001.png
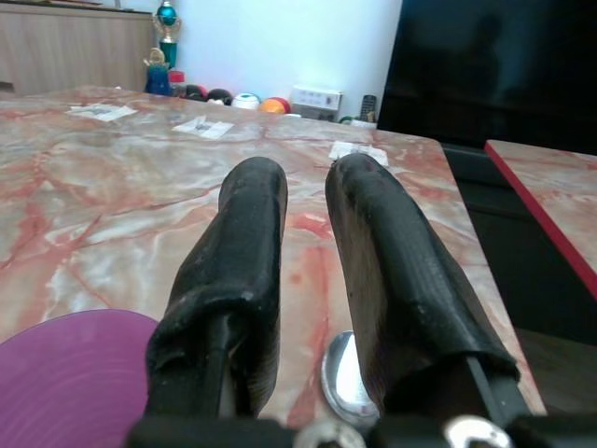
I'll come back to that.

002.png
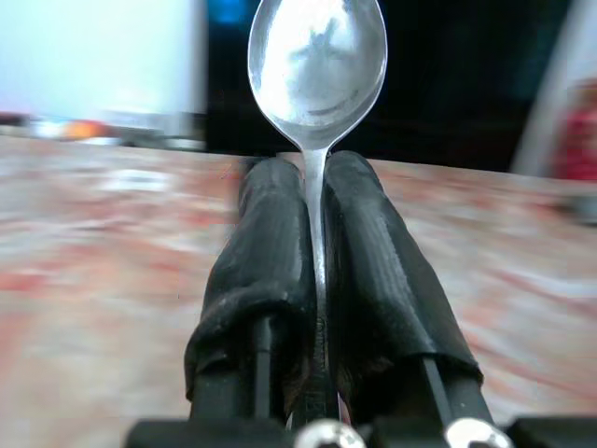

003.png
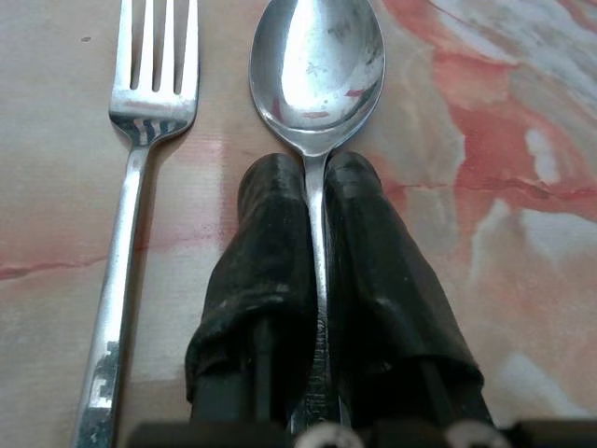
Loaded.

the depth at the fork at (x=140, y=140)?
Looks like 9.9 cm.
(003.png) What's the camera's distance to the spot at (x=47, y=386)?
I'd say 7.4 cm.
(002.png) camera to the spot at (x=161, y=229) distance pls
Around 44.4 cm.
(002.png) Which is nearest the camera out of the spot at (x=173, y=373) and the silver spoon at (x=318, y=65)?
The silver spoon at (x=318, y=65), it seems.
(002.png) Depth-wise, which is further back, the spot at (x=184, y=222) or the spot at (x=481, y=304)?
My answer is the spot at (x=184, y=222).
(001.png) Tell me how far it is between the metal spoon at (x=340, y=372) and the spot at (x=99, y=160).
~40.9 cm
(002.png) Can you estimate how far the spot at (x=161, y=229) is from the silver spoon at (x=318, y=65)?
I'd say 38.0 cm.
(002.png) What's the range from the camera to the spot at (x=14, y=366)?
Estimated at 24.7 cm.
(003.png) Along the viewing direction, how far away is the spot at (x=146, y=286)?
About 8.6 cm.
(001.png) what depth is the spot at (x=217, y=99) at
Looks like 129.6 cm.
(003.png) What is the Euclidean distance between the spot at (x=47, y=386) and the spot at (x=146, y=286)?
I get 2.6 cm.
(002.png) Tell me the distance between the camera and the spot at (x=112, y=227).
43.0 cm or so.
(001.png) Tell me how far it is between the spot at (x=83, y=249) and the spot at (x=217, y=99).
Approximately 108.2 cm.
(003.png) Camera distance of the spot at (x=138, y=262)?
Approximately 8.8 cm.
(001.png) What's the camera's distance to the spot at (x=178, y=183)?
Roughly 44.2 cm from the viewpoint.
